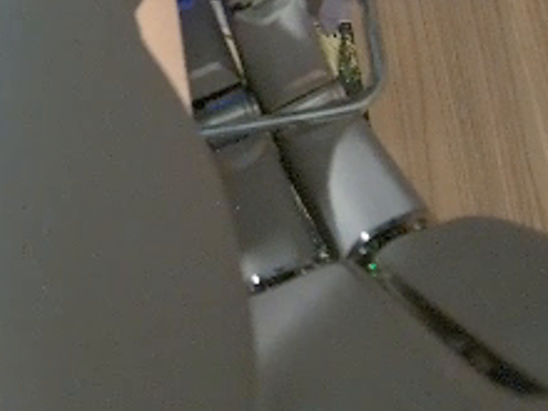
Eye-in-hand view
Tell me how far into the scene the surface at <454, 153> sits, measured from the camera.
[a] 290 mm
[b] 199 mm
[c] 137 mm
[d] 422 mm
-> d
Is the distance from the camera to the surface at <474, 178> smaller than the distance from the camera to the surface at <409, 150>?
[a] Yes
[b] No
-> a
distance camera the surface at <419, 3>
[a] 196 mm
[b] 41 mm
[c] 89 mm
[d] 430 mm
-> d
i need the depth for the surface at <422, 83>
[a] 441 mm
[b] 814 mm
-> a
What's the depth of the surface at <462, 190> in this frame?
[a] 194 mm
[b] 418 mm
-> b
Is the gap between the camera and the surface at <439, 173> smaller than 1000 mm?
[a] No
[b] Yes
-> b
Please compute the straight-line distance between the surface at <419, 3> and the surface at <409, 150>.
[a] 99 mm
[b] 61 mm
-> a
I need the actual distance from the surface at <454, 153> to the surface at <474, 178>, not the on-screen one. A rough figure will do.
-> 23 mm
